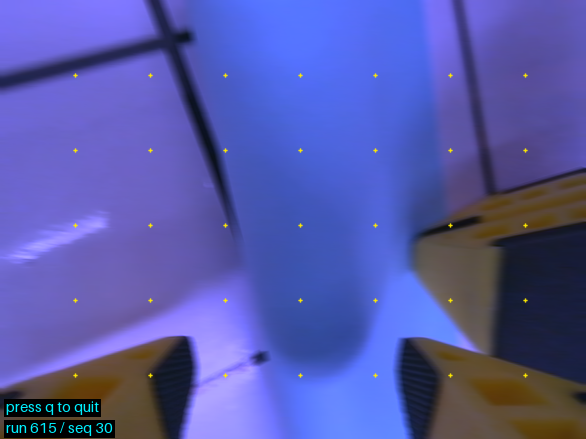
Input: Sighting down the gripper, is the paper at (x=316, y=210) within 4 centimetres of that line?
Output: Yes
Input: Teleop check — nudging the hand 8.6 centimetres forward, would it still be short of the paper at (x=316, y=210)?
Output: No
